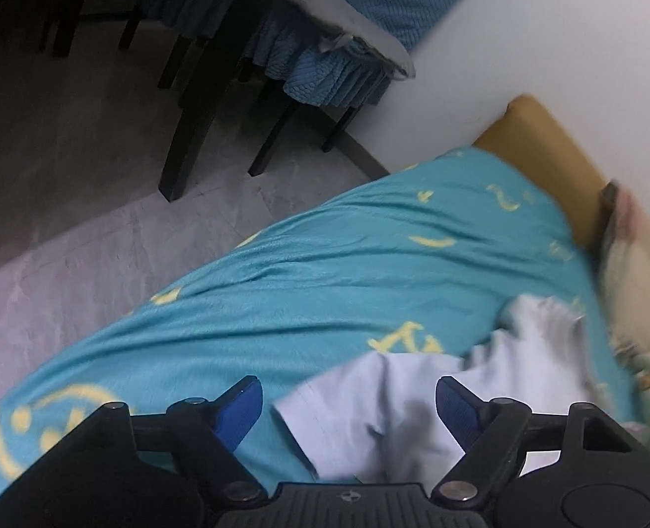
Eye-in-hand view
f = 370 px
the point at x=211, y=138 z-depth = 0.956 metres.
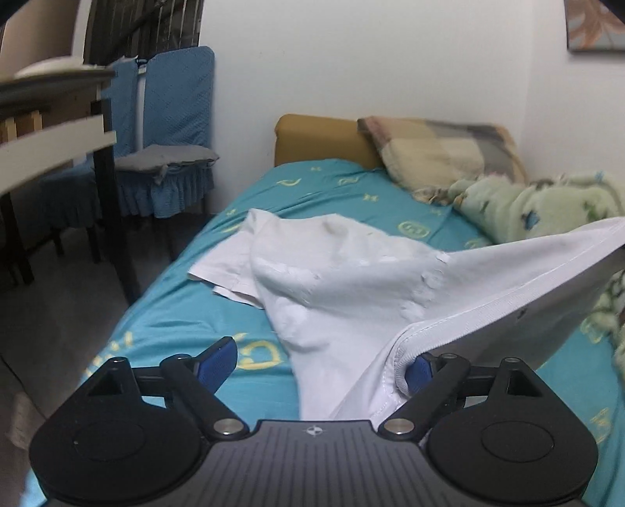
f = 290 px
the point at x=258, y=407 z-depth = 0.234 metres.
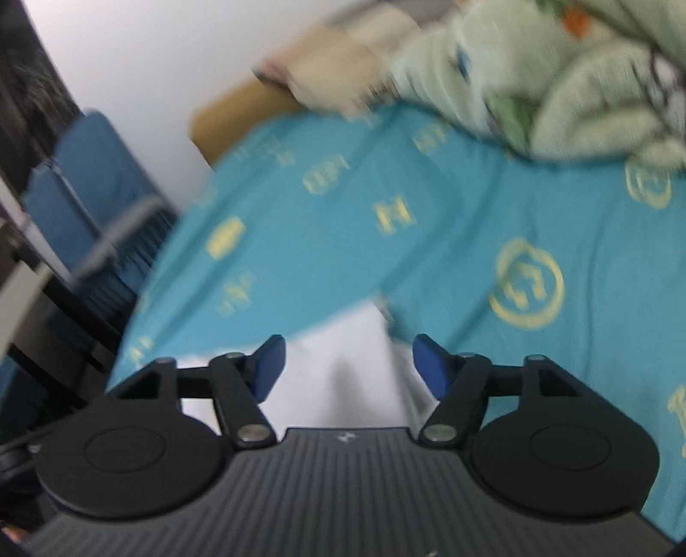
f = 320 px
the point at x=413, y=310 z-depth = 0.254 metres.
